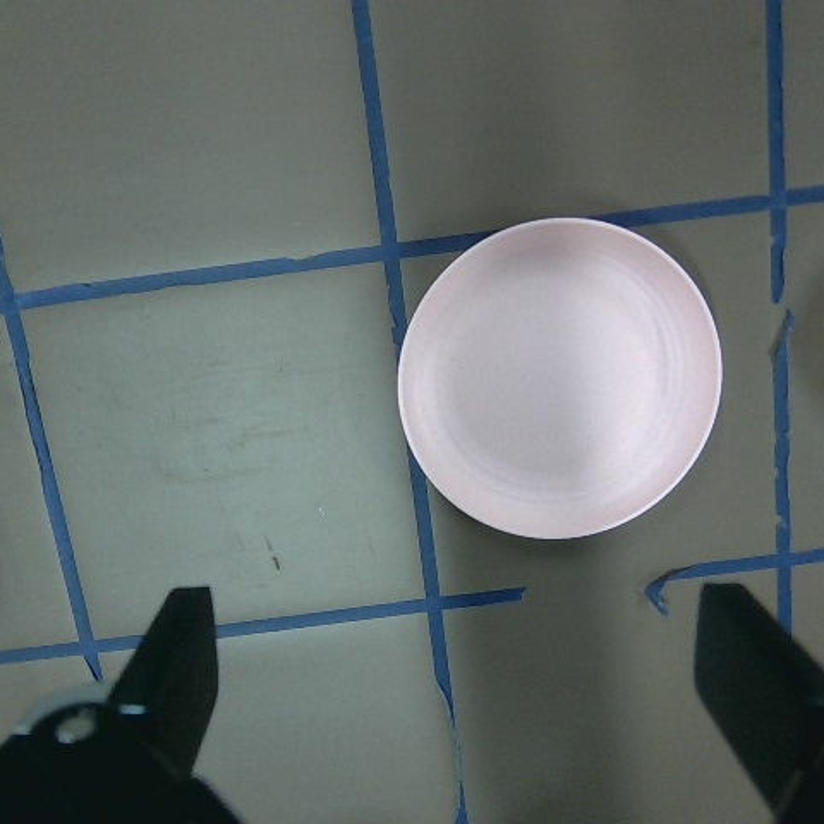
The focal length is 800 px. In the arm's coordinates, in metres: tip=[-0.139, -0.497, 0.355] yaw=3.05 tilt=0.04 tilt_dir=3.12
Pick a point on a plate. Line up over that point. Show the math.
Plate: at (560, 364)
Going straight down, the gripper lands at: (408, 361)
Offset right in the image ≈ 0.096 m
Offset up in the image ≈ -0.007 m
Image right, in the arm's axes = (cos(yaw), sin(yaw)) = (cos(3.05), sin(3.05)) = (-0.996, 0.091)
Image up, in the arm's axes = (-sin(yaw), cos(yaw)) = (-0.091, -0.996)
Move = offset right × image right + offset up × image up = 0.096 × (-0.996, 0.091) + (-0.007) × (-0.091, -0.996) = (-0.095, 0.016) m
Target = tip + move = (-0.139, -0.497) + (-0.095, 0.016) = (-0.234, -0.481) m
Distance to move = √((-0.095)² + 0.016²) = 0.096 m
Already lined up (within 0.02 m)? 0.096 ≥ 0.02, so no
